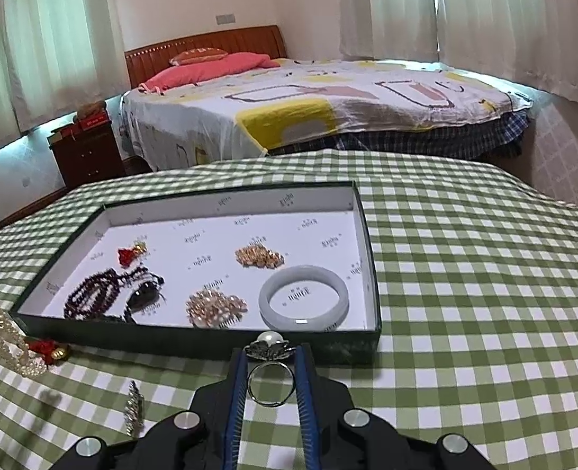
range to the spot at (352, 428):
66 millimeters
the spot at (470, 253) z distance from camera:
286 millimeters
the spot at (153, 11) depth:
1998 millimeters
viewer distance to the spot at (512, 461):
120 millimeters
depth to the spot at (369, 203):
382 millimeters
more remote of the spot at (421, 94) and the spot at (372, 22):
the spot at (372, 22)
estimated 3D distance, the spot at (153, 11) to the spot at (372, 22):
1687 millimeters
